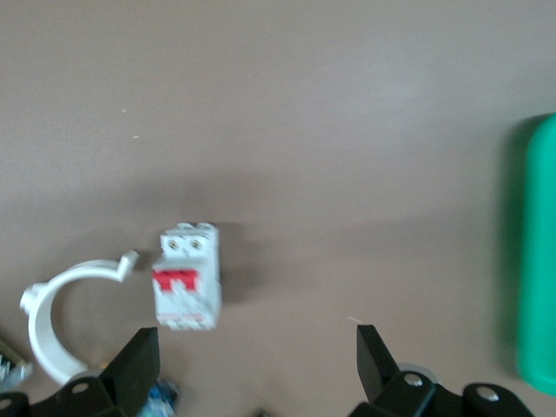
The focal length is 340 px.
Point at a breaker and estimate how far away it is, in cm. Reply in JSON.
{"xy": [187, 278], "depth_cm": 24.3}
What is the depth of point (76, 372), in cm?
32.3
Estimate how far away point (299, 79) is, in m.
0.282
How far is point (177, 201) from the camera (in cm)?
29.9
